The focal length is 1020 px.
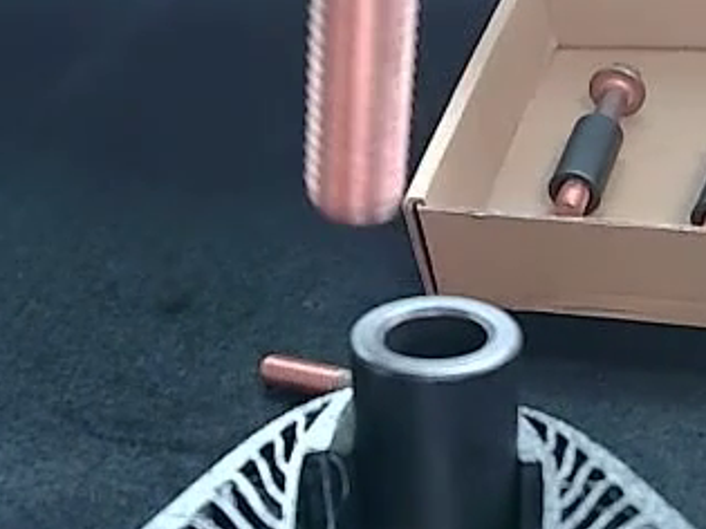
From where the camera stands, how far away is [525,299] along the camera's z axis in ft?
0.96

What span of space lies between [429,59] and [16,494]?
23.5cm

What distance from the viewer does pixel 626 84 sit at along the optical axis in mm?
365

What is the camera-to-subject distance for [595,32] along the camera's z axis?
15.70 inches

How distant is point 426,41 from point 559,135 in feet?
0.32

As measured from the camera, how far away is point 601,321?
0.30 metres

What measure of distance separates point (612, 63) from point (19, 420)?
237 millimetres

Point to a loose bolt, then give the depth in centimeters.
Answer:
(303, 373), 30.3 centimeters

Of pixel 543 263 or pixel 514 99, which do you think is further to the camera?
pixel 514 99

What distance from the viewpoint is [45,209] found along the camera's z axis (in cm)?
40.7

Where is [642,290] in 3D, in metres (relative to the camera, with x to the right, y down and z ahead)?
(0.081, 0.007, 0.279)

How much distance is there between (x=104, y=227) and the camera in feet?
1.28

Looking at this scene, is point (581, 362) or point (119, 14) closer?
point (581, 362)

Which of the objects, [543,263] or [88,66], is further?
[88,66]

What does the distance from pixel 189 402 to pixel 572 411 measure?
0.12 m

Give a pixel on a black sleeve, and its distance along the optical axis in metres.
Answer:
(435, 469), 0.114 metres

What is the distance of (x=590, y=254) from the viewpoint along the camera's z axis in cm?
27.6

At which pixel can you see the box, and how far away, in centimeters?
(689,267), 26.9 centimeters

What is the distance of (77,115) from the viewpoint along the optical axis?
1.495 feet

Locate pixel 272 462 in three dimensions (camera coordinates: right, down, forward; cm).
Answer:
(-0.9, 2.3, 11.9)
